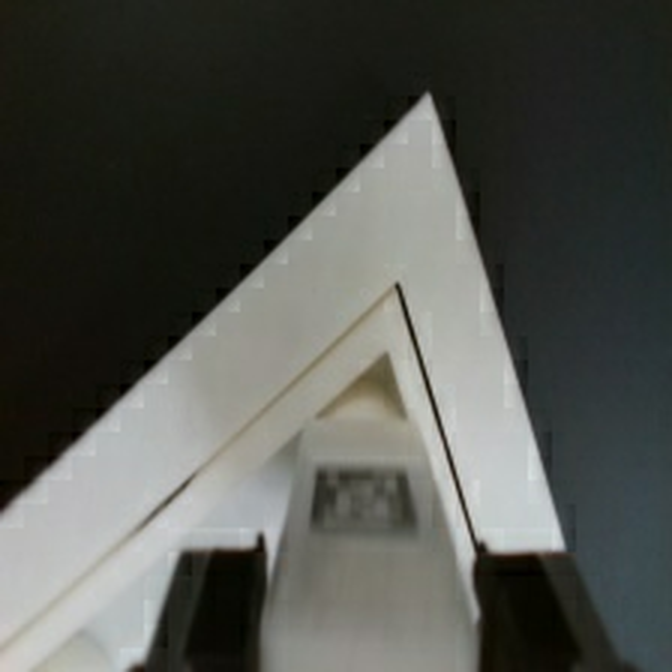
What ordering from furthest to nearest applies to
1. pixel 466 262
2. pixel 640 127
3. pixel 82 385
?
1. pixel 82 385
2. pixel 640 127
3. pixel 466 262

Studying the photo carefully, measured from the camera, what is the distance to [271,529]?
0.509 ft

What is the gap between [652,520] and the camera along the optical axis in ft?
0.497

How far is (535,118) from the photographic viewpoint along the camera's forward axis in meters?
0.146

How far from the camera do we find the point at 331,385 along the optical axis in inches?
5.07

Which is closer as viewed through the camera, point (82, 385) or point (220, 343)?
point (220, 343)

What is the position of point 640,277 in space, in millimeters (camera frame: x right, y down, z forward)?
(92, -9, 147)

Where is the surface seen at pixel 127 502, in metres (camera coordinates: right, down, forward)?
(-0.061, 0.028, 0.136)

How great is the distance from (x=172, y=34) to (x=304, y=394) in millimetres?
82

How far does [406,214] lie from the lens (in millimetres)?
124

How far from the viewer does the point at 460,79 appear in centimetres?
14.7

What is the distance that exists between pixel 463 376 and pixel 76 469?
0.109 metres

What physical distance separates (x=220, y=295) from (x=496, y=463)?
0.092 meters

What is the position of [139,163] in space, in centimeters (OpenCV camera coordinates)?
(-6.7, -3.1, 15.8)

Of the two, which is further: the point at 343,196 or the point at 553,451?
the point at 553,451

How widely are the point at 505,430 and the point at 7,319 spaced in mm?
165

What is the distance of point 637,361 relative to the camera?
0.148 metres

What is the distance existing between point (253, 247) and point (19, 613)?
93 mm

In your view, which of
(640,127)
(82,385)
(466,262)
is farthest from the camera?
(82,385)

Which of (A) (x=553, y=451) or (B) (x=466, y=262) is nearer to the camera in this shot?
(B) (x=466, y=262)

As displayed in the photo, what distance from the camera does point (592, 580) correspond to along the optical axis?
0.154 meters

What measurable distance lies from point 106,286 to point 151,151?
3.0 centimetres

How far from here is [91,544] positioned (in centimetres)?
13.8
